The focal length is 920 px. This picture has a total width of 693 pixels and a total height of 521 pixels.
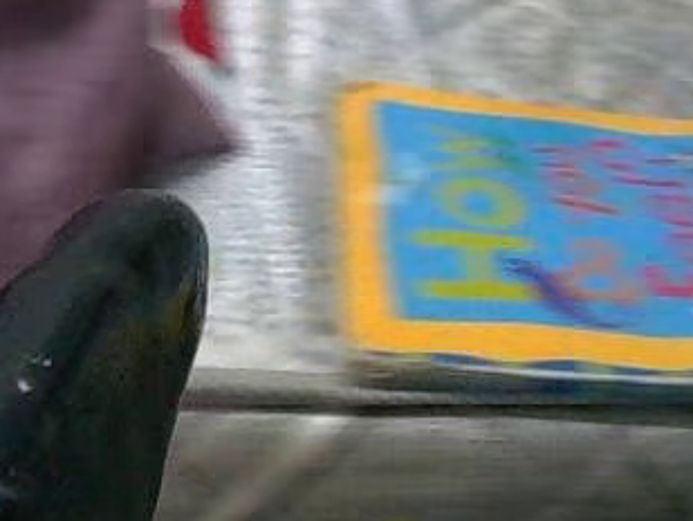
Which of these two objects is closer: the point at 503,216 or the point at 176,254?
the point at 176,254

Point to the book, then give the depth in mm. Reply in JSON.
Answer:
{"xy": [555, 223], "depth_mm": 344}

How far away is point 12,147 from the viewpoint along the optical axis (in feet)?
0.877

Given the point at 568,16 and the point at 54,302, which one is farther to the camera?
the point at 568,16

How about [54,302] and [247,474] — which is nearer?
[54,302]

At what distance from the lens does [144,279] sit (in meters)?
0.086

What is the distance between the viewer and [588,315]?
308 mm

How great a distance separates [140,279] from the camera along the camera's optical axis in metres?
0.084

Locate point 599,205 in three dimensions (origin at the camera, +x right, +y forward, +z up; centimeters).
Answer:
(10.3, 35.9, 2.2)

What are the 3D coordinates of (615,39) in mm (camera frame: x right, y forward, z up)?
(151, 489, 124)

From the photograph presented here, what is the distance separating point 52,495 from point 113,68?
0.241m

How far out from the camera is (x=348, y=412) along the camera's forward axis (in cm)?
28.2

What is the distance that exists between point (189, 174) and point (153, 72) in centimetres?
4.9

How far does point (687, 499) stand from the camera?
1.002ft

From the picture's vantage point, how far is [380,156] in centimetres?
36.2

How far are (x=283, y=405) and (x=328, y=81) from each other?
179 millimetres

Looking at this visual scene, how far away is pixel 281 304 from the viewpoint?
0.304m

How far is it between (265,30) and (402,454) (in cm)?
23.3
